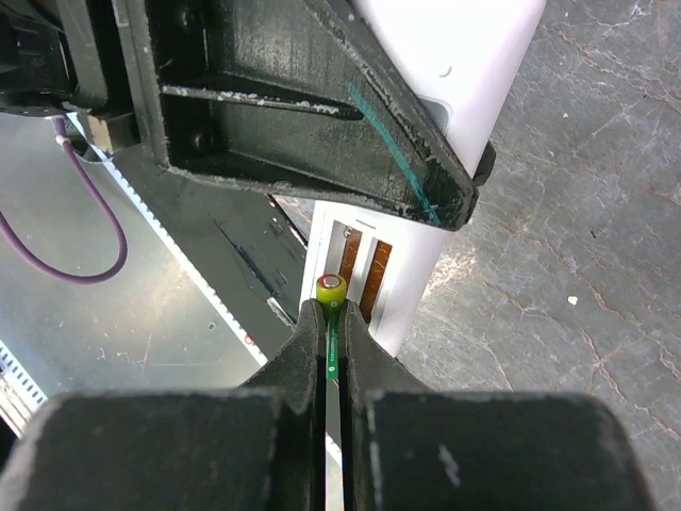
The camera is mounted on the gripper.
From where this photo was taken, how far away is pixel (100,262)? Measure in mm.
470 mm.
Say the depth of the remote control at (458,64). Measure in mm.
101 mm.
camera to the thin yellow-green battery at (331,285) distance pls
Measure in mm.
131 mm.
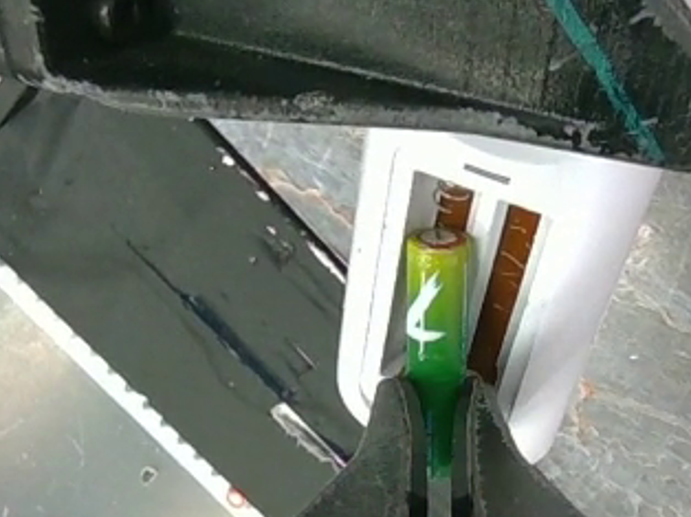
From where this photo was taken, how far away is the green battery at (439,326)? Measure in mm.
136 mm.
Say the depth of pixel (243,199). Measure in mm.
346 mm.
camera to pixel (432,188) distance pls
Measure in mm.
130 mm.
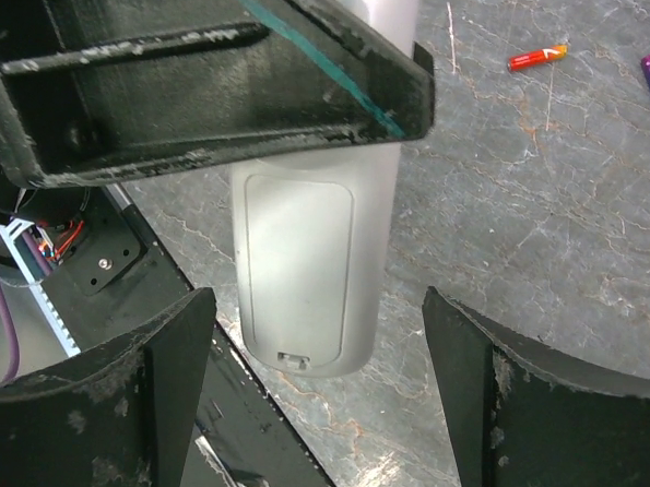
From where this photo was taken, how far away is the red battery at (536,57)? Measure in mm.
340 mm.
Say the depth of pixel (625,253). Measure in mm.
310 mm.
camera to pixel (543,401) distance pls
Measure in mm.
70 mm.
